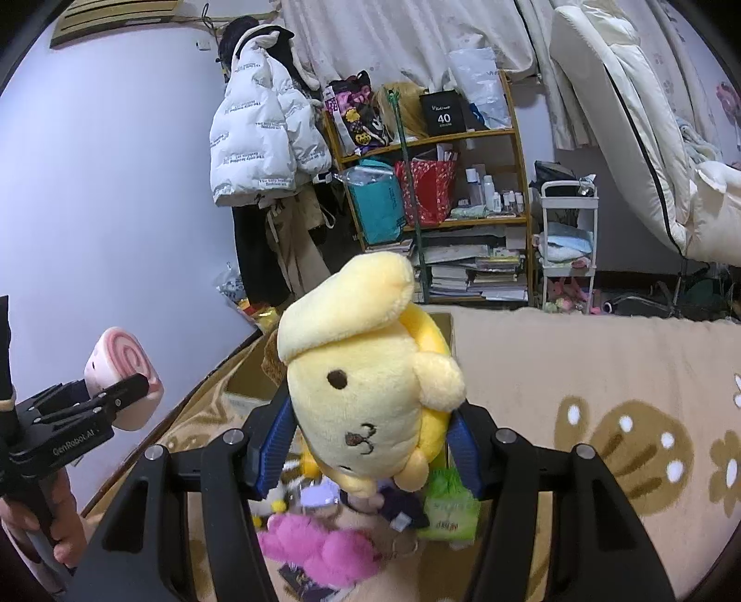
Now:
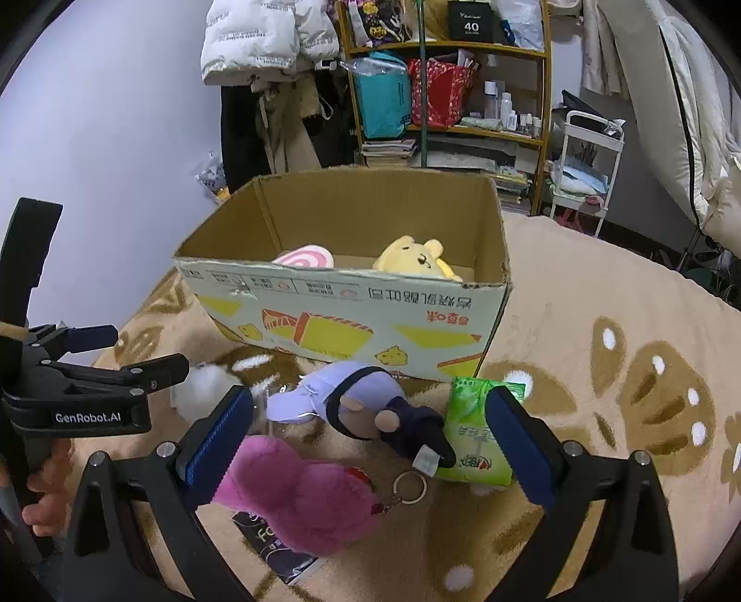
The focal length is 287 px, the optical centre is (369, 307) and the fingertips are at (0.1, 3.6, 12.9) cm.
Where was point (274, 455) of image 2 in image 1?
[307, 526]
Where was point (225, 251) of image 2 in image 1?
[261, 391]
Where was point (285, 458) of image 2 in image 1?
[315, 527]
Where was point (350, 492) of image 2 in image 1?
[358, 546]
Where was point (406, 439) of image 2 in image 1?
[390, 511]
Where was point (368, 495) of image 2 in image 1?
[370, 547]
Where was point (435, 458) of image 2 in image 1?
[406, 520]
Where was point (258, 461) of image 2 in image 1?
[296, 529]
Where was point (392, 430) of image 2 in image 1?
[381, 506]
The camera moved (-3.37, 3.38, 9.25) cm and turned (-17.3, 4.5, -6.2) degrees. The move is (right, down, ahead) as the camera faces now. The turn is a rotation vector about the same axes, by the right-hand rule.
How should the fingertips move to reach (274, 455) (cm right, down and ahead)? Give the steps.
In image 1: (307, 526)
Lens distortion: too large to triangulate
Estimated depth ≈ 14.7 cm
Right of the camera ≈ -5.6 cm
Down from the camera ≈ 8.8 cm
Offset = (right, down, depth) - fingertips = (-5.6, 8.8, 14.7) - (0.1, 3.6, 12.9) = (-5.7, 5.2, 1.8) cm
Would closing now pinch that exact spot? no
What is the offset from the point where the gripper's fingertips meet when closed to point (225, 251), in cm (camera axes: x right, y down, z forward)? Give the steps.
In image 1: (261, 391)
Lens distortion: too large to triangulate
Estimated depth ≈ 25.7 cm
Right of the camera ≈ -14.4 cm
Down from the camera ≈ -5.6 cm
Offset = (right, down, depth) - fingertips = (-14.4, -5.6, 25.7) - (0.1, 3.6, 12.9) = (-14.5, -9.2, 12.8) cm
Would closing now pinch that exact spot? no
